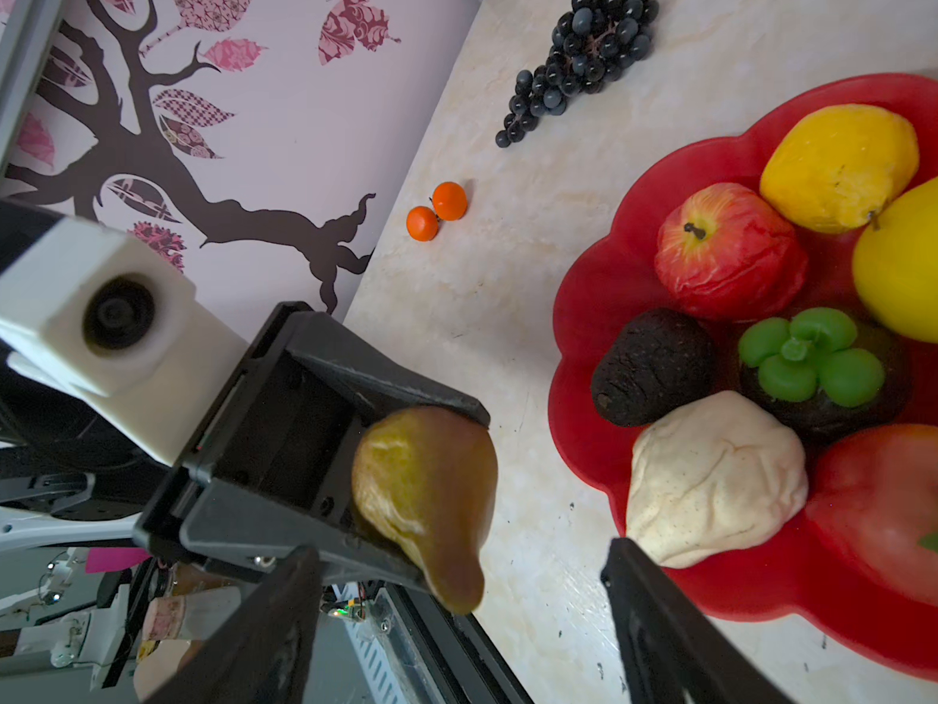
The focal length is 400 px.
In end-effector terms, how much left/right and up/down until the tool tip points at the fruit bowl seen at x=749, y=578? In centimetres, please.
Move 12.9 cm to the right and 8.5 cm down.

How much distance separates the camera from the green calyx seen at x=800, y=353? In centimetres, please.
Looks like 16.7 cm.

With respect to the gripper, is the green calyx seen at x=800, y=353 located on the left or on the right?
Right, that's it.

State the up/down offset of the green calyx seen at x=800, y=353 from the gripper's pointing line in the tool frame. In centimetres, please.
Nudge it 0.8 cm up.

